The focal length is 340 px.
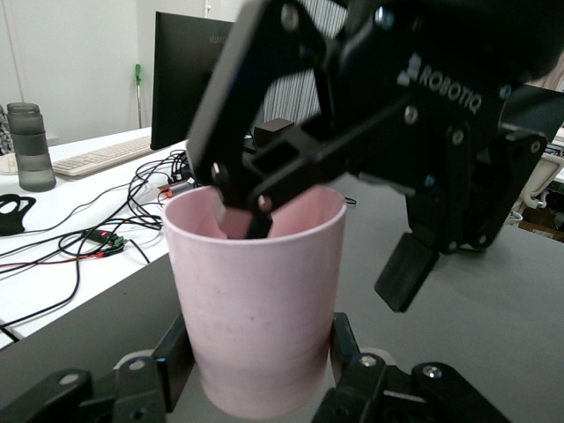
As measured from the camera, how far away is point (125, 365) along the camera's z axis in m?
0.112

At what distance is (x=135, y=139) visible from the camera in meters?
1.300

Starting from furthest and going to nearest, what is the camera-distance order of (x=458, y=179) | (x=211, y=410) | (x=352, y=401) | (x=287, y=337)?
1. (x=211, y=410)
2. (x=458, y=179)
3. (x=287, y=337)
4. (x=352, y=401)

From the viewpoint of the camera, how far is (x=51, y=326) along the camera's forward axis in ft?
1.770

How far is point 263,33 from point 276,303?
0.086 m

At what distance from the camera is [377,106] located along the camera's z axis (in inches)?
5.06

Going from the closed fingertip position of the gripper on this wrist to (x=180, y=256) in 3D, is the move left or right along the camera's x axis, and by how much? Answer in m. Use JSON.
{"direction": "left", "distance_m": 0.023}

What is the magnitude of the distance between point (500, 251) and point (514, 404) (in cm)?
56.8

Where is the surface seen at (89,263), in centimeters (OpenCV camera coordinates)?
(-39.4, 9.8, 68.4)

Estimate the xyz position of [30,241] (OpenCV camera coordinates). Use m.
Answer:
(-0.536, 0.054, 0.713)

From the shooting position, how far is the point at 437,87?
13.1 centimetres

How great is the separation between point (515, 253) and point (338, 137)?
3.702 feet

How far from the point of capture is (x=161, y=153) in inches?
49.04

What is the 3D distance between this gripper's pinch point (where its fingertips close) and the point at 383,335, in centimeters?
54.2

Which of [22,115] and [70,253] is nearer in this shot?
[70,253]

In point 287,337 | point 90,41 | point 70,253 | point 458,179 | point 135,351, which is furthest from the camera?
point 90,41

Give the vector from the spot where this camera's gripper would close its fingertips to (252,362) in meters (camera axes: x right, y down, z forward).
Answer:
(-0.001, -0.012, -0.048)

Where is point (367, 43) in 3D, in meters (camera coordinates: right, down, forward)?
(0.029, -0.060, 0.118)

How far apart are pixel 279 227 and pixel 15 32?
2.359 m

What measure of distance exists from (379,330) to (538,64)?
0.601 metres

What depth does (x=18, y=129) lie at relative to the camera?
2.656ft

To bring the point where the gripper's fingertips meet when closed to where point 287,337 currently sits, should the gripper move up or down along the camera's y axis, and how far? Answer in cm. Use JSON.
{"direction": "up", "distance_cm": 2.1}

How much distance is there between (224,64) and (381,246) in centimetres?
85.9

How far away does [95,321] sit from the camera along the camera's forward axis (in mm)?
561

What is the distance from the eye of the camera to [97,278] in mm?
652

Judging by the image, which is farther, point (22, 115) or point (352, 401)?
point (22, 115)

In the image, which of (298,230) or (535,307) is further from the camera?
(535,307)
